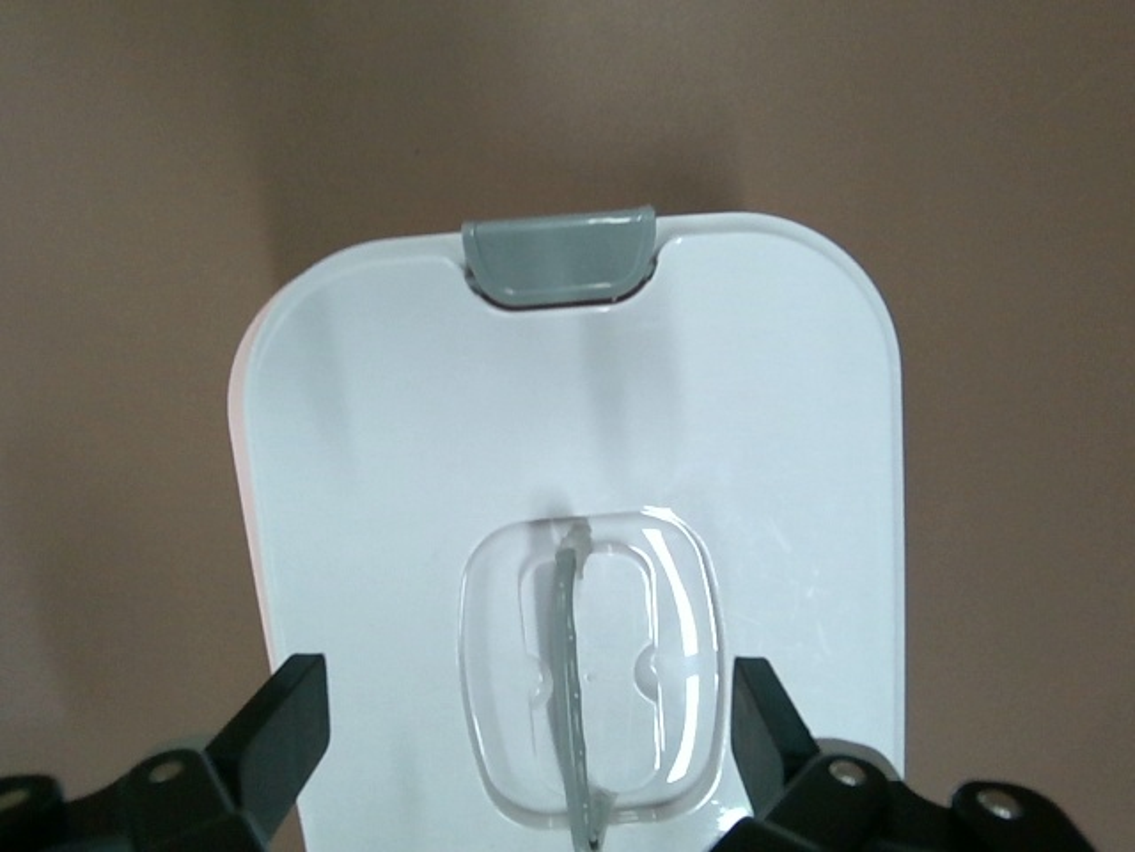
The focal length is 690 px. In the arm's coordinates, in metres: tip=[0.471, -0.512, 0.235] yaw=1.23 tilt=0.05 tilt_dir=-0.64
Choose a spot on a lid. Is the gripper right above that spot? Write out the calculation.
Lid: at (529, 519)
Where the gripper would land: (549, 568)
Error right in the image ≈ -0.007 m
Error up in the image ≈ 0.019 m
Image right, in the arm's axes = (cos(yaw), sin(yaw)) = (cos(1.23), sin(1.23)) = (0.334, 0.942)
Image up, in the arm's axes = (-sin(yaw), cos(yaw)) = (-0.942, 0.334)
Move = error right × image right + error up × image up = -0.007 × (0.334, 0.942) + 0.019 × (-0.942, 0.334) = (-0.020, 0.000) m
Target = tip + move = (0.471, -0.512) + (-0.020, 0.000) = (0.451, -0.512) m
Distance to move = √((-0.020)² + 0.000²) = 0.02000 m
Lined up (within 0.02 m)? 0.02000 ≥ 0.02, so no
